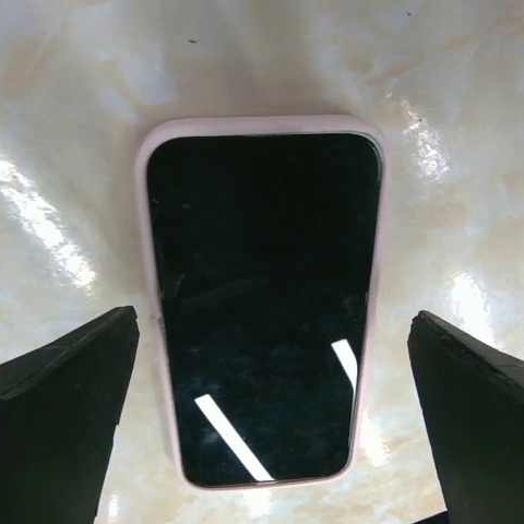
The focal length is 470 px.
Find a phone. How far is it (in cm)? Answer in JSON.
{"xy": [259, 188], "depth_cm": 14.0}
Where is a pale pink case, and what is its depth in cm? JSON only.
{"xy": [230, 126], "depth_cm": 14.0}
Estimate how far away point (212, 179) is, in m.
0.137
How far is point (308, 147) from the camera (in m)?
0.137
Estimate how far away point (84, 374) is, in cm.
10.9
